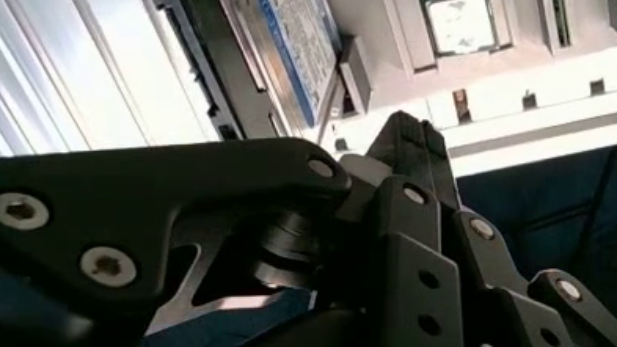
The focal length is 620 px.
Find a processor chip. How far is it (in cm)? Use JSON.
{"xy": [457, 13], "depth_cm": 33.2}
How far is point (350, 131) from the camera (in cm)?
39.1
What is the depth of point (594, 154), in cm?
130.2
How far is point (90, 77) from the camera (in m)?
0.382
